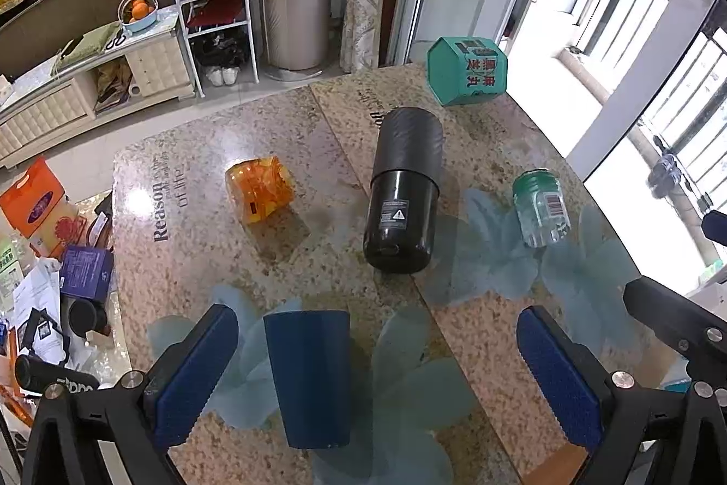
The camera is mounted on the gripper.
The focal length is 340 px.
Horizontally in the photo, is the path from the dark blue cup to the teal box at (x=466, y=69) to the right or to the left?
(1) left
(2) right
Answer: (2) right
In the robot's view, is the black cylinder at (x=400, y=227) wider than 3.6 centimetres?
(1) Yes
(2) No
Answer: (1) Yes
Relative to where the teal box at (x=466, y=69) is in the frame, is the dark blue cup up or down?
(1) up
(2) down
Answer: (2) down
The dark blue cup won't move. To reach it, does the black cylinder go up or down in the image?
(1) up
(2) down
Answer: (2) down
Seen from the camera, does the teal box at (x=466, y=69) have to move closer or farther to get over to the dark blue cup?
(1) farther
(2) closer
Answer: (2) closer
